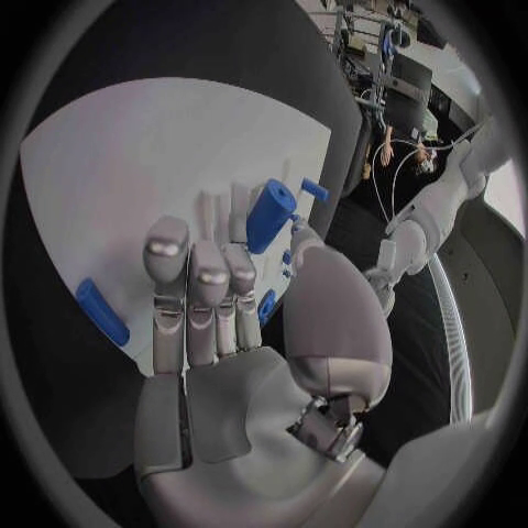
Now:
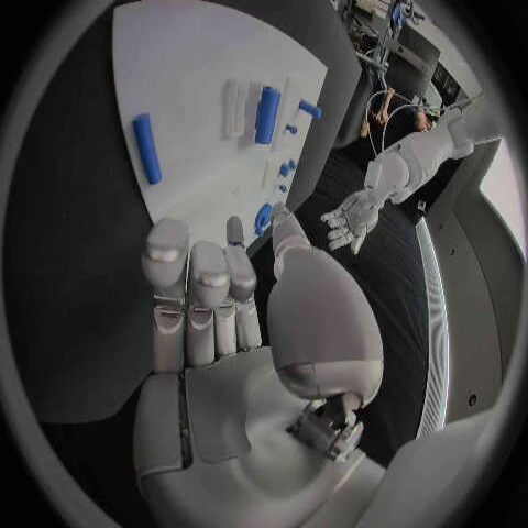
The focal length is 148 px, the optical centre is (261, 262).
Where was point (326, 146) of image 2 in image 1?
[332, 207]
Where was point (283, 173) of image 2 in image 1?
[285, 260]
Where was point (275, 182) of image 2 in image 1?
[278, 268]
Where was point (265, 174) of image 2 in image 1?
[265, 269]
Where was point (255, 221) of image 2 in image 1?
[257, 311]
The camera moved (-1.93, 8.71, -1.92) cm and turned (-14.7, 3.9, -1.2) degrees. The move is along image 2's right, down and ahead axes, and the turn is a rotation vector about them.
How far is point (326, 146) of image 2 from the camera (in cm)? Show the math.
Same point in image 1: (332, 207)
Lens distortion: too large to triangulate
Depth: about 53.4 cm
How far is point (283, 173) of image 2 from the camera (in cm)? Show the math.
Same point in image 1: (285, 260)
Lens distortion: too large to triangulate
Depth: about 31.2 cm
